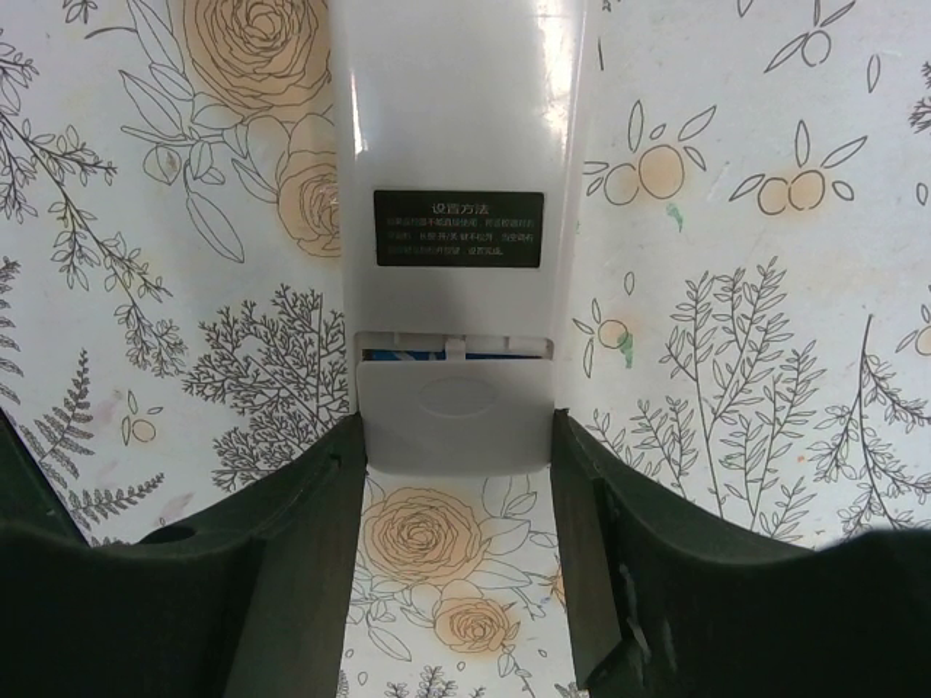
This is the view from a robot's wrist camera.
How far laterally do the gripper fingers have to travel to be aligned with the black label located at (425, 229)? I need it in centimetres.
left by 0.8
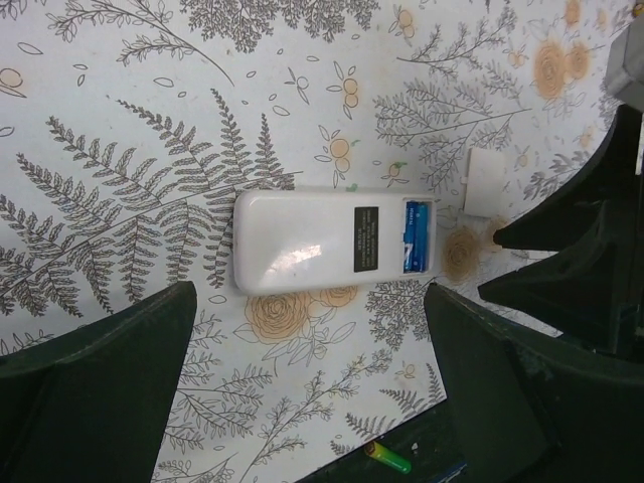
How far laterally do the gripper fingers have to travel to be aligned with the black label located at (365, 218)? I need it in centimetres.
right by 3.0
